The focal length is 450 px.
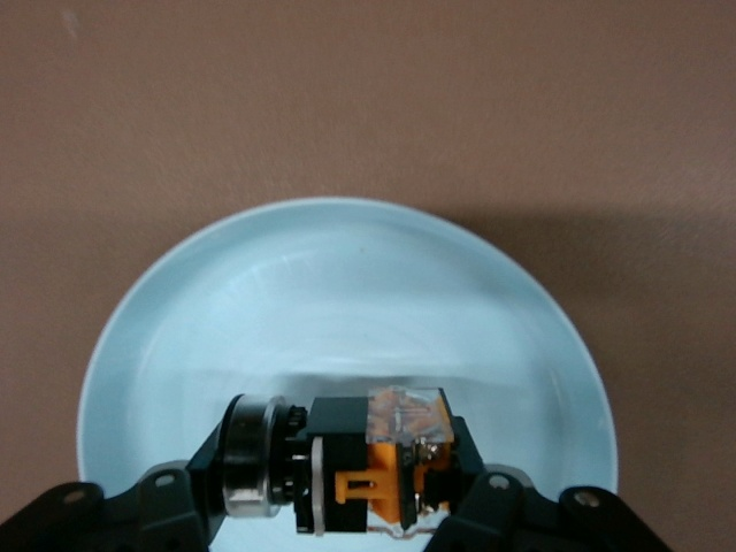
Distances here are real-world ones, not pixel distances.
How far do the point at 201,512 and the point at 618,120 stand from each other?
170 millimetres

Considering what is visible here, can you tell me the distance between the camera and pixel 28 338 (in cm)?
17.3

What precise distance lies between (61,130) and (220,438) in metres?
0.126

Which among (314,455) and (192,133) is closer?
(314,455)

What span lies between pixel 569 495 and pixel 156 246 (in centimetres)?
15.3

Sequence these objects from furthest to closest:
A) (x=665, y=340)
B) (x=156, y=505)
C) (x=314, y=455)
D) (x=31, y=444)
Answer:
(x=31, y=444) → (x=665, y=340) → (x=314, y=455) → (x=156, y=505)

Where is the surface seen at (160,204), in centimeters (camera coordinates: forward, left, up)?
(16.1, 7.7, 2.8)

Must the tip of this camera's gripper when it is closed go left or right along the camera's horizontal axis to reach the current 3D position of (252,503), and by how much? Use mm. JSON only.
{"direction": "left", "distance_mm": 24}

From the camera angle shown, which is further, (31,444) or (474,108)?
(31,444)

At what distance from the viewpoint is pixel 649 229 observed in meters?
0.149

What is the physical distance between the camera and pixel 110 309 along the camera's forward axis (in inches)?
6.63

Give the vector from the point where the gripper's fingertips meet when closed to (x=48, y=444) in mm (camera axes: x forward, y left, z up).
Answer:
(14, 120, -4)

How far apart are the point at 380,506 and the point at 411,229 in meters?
0.085

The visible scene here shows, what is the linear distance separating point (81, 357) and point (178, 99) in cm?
10.5

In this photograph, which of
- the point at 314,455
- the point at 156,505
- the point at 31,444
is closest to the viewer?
the point at 156,505

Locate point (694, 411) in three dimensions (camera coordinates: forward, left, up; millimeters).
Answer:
(155, -113, -46)

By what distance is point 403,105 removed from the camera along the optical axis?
0.150 meters

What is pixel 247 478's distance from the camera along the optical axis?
12.7cm

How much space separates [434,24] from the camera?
0.146 meters

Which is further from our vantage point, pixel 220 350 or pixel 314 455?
pixel 220 350

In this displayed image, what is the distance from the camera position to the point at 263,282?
0.155m

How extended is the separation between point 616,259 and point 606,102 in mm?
52

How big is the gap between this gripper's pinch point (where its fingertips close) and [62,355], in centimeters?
11.5

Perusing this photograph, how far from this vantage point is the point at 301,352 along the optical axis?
0.158 metres

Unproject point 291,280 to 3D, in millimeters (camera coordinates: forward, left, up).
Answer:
(154, 28, 0)

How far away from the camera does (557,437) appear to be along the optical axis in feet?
0.497

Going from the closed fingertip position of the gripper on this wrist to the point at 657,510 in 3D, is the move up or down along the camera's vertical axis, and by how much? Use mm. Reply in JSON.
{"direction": "down", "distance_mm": 21}
